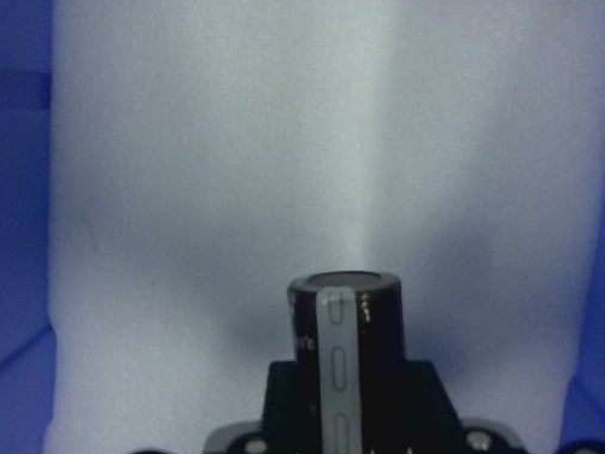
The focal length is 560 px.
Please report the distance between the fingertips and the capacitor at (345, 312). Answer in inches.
1.5 in.
